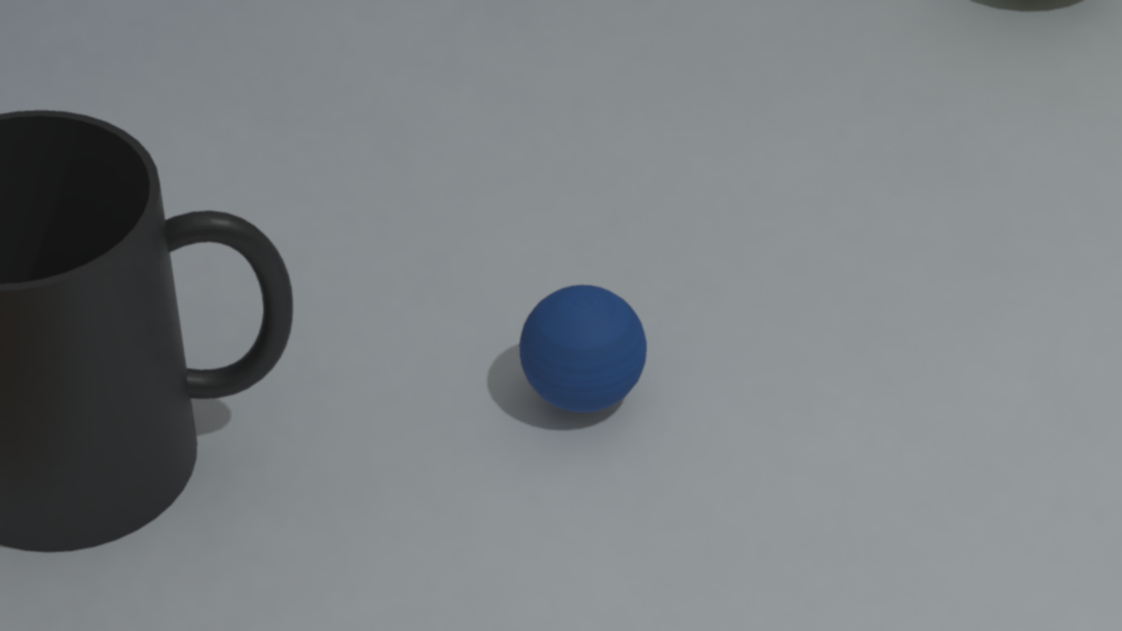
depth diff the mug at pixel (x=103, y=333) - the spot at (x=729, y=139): -20 centimeters
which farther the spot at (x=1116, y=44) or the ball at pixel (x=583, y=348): The spot at (x=1116, y=44)
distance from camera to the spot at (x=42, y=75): 104 centimeters
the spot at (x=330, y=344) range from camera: 92 centimeters
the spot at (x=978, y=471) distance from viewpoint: 88 centimeters
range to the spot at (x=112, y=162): 84 centimeters
